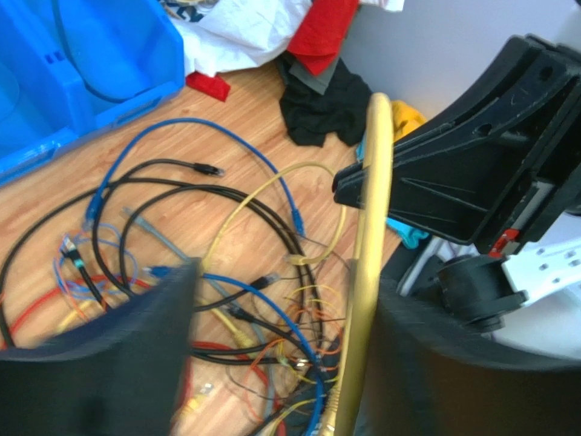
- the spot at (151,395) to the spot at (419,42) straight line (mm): 678
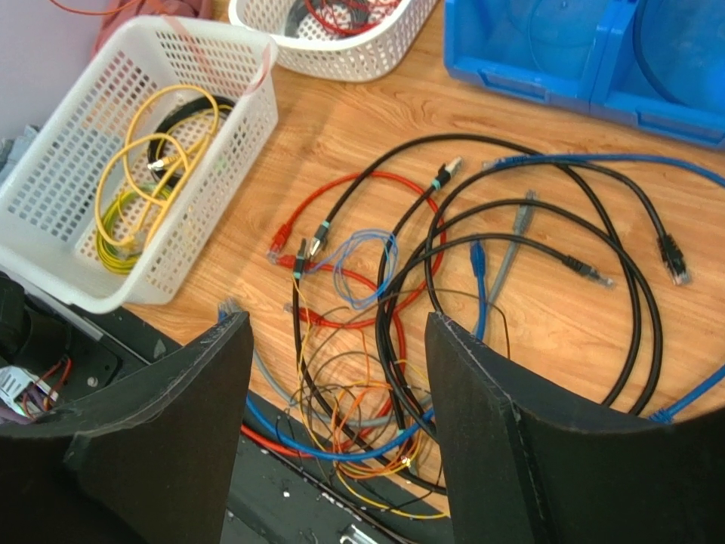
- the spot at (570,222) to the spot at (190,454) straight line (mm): 447
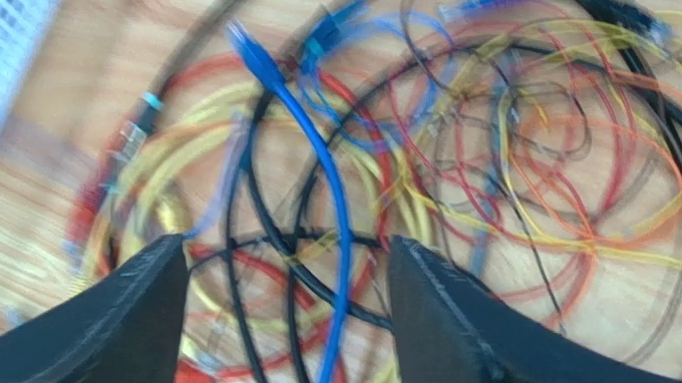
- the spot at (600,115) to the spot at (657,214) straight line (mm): 56
